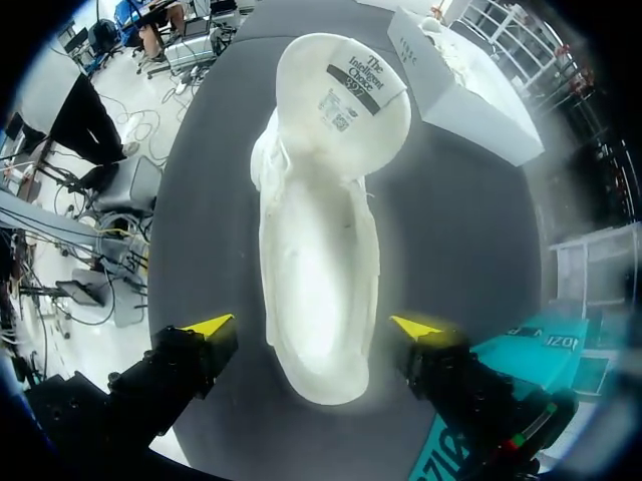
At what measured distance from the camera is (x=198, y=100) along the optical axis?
0.24 metres

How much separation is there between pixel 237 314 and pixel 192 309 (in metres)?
0.05

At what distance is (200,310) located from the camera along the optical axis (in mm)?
196

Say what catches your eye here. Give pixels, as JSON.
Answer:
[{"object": "shoe", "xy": [321, 229]}]

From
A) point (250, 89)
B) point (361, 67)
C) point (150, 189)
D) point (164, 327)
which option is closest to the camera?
point (361, 67)

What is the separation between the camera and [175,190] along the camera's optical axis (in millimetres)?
213

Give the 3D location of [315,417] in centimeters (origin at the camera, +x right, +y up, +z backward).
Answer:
(0.1, -20.8, -18.7)

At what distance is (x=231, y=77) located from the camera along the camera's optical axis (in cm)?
24.9

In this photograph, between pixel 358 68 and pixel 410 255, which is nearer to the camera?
pixel 358 68

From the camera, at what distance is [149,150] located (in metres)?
0.98

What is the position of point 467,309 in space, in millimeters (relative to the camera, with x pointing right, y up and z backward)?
(211, -93, -225)

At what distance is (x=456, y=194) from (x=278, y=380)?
1.089 feet

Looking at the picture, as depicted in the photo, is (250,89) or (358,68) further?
(250,89)

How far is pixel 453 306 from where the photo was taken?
22.4 centimetres

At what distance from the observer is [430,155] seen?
0.26 m

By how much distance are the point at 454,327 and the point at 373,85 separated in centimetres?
28.3

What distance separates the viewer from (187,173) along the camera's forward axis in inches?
8.58

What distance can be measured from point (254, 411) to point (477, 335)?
0.32 meters
